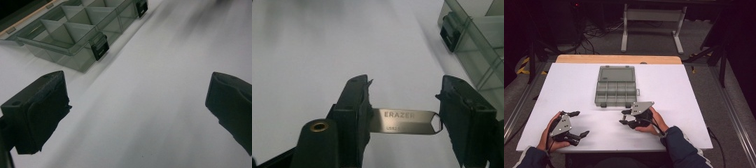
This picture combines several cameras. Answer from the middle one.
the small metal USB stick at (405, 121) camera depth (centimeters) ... 8.8
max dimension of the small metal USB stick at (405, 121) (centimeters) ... 2.5
